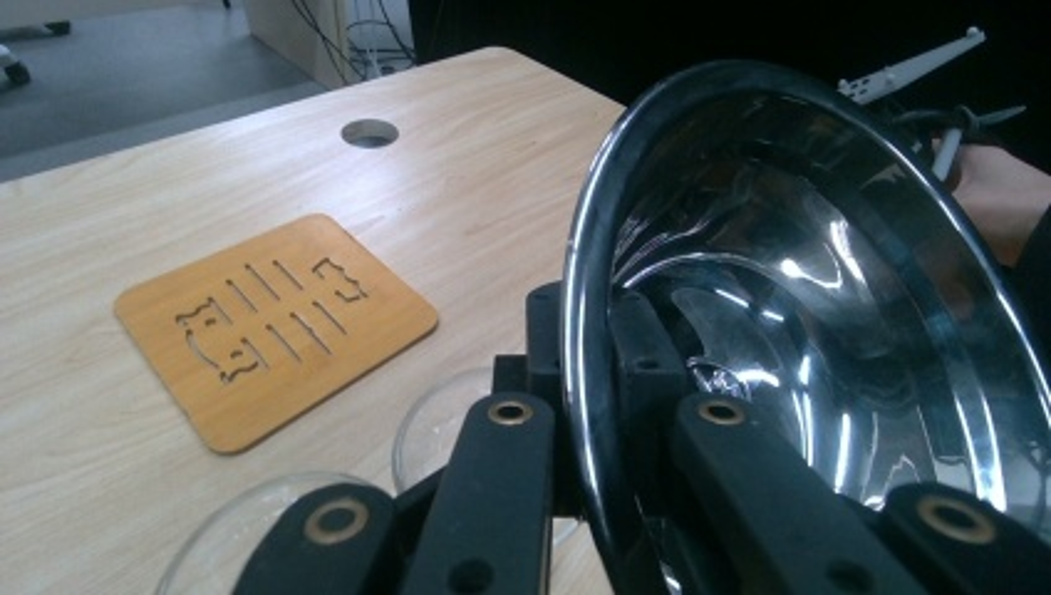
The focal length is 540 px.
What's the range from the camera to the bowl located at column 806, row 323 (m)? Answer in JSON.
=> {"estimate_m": 0.176}
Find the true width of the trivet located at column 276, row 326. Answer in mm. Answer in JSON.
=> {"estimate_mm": 142}
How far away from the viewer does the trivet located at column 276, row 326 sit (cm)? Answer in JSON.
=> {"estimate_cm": 31.5}
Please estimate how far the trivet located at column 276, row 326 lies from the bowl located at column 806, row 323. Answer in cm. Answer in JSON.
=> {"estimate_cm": 27.7}
